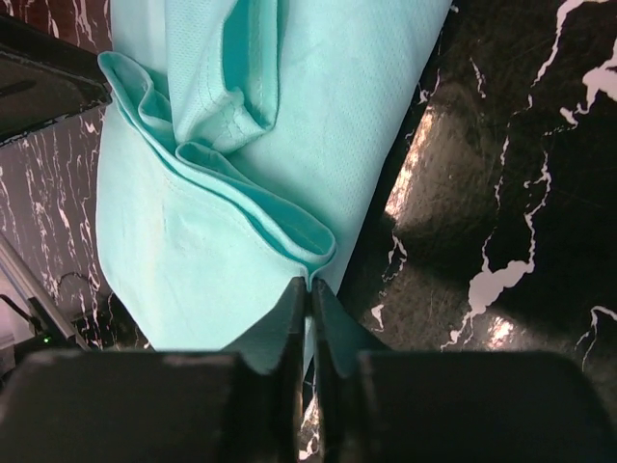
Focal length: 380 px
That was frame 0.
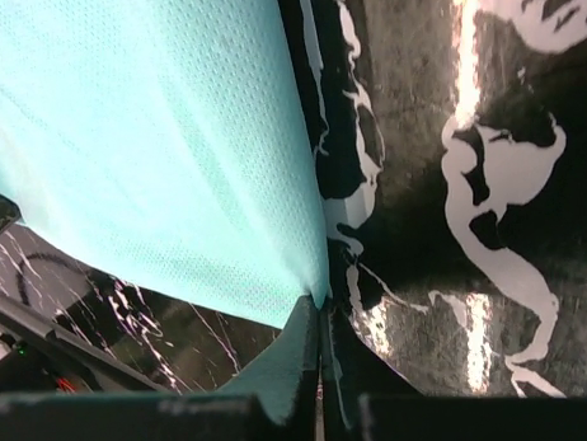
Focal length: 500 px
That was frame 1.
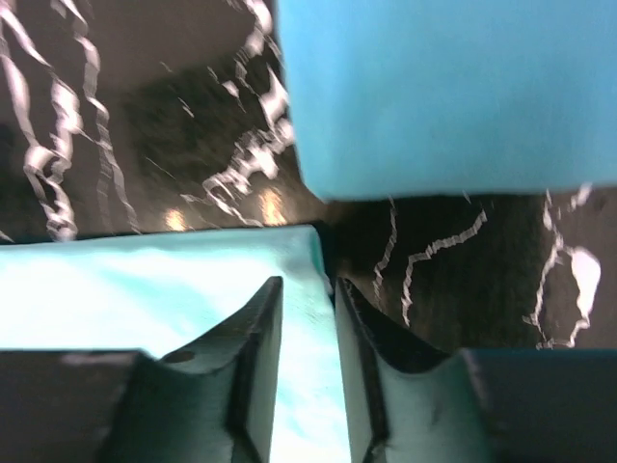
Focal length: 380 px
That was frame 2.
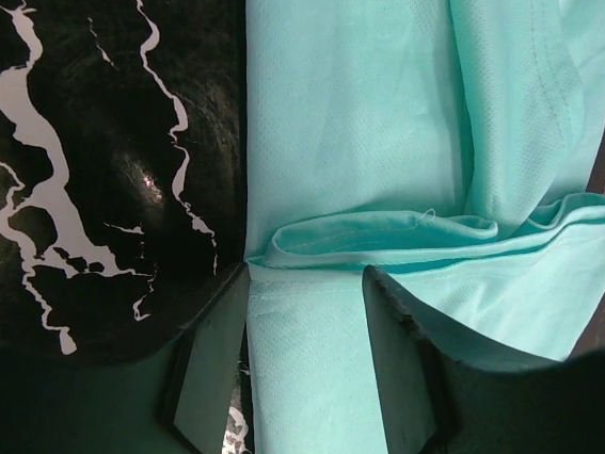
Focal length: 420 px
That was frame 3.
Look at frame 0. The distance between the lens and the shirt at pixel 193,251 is 21.7 centimeters.
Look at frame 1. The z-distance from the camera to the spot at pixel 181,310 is 23.7 centimeters.
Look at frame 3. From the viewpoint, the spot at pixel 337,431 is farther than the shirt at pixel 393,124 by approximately 4.2 centimeters.
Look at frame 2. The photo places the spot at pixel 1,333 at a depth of 23.6 centimeters.
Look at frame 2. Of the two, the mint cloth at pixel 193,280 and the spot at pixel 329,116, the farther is the mint cloth at pixel 193,280.
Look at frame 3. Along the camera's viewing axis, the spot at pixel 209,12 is 12.1 centimeters out.
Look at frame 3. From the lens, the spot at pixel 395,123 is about 15.9 centimeters away.
